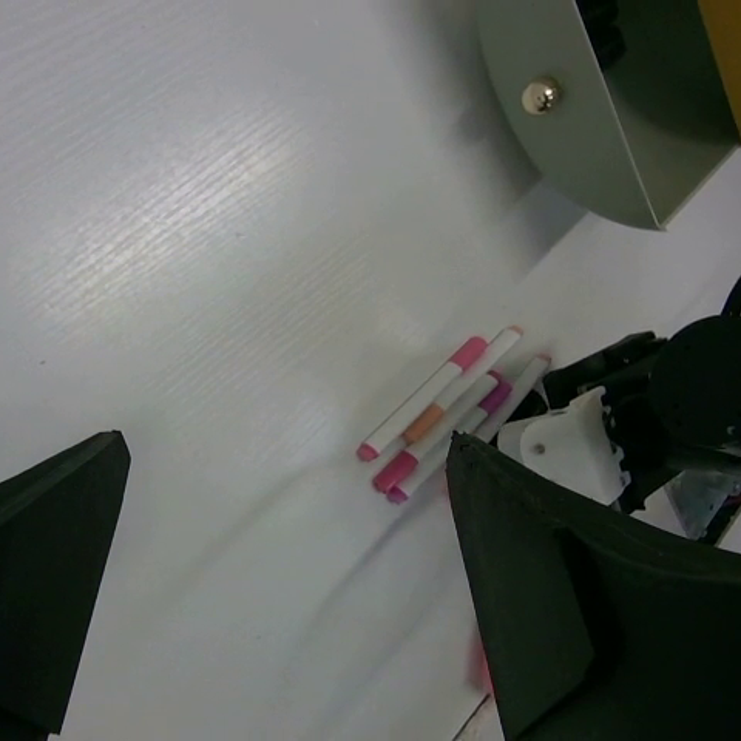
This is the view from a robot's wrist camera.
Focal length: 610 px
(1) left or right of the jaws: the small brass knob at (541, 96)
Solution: right
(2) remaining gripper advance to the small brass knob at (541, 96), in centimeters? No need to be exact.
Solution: 28
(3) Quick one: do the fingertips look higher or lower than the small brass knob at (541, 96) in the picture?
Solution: lower
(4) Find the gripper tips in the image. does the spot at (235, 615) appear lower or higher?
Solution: lower
